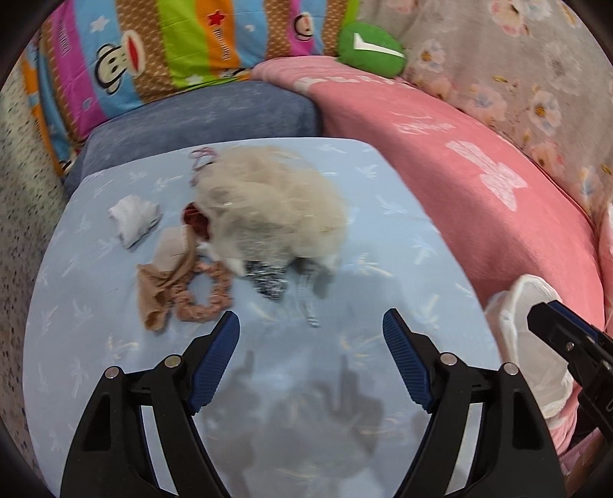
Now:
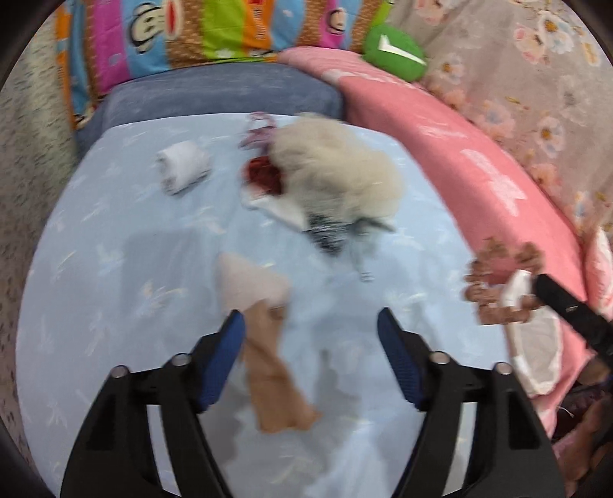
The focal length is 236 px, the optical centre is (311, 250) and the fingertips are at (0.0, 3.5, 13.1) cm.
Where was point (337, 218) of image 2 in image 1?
[271, 261]
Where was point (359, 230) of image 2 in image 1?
[303, 267]
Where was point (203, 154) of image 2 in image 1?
[148, 204]
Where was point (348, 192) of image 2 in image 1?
[280, 231]
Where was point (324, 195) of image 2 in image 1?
[258, 236]
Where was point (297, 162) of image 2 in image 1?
[219, 206]
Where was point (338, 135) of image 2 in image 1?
[271, 163]
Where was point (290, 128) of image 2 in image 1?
[215, 167]
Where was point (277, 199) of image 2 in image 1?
[213, 246]
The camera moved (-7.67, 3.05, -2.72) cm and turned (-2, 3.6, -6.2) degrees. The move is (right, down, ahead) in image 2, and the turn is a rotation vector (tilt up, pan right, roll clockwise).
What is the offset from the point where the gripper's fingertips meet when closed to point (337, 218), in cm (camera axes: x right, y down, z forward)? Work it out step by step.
In image 1: (271, 261)
Lens distortion: small
Without the rotation = (271, 261) rotated by (2, -3.6, 6.2) degrees = (255, 248)
Shift in x = 255 - 337 = -82 px
Pixels from centre = 255 - 311 = -56 px
Depth = (focal length * move right - pixels from centre * move ahead) / shift = (236 * (-7.67) - (-56) * (-2.72)) / (-82) = (-1810.12 - 152.32) / (-82) = -1962.44 / (-82) = 23.9 cm
Right of the camera = (x - centre x) * depth / focal length = (337 - 311) * 23.9 / 236 = 2.6 cm
Down from the camera = (y - centre y) * depth / focal length = (218 - 250) * 23.9 / 236 = -3.2 cm
Offset = (right, down, depth) - fingertips = (2.6, -3.2, 23.9) - (0.0, 3.5, 13.1) = (2.6, -6.7, 10.8) cm
Between the fingers? no
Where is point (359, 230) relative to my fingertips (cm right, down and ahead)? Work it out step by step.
In image 1: (303, 267)
Lens distortion: small
Without the rotation = (303, 267) rotated by (2, -3.6, 6.2) degrees = (287, 257)
Shift in x = 287 - 359 = -72 px
Pixels from centre = 287 - 311 = -24 px
Depth = (focal length * move right - pixels from centre * move ahead) / shift = (236 * (-7.67) - (-24) * (-2.72)) / (-72) = (-1810.12 - 65.28) / (-72) = -1875.4 / (-72) = 26.0 cm
Right of the camera = (x - centre x) * depth / focal length = (359 - 311) * 26.0 / 236 = 5.3 cm
Down from the camera = (y - centre y) * depth / focal length = (230 - 250) * 26.0 / 236 = -2.2 cm
Offset = (right, down, depth) - fingertips = (5.3, -2.2, 26.0) - (0.0, 3.5, 13.1) = (5.3, -5.7, 12.9) cm
Between the fingers? no
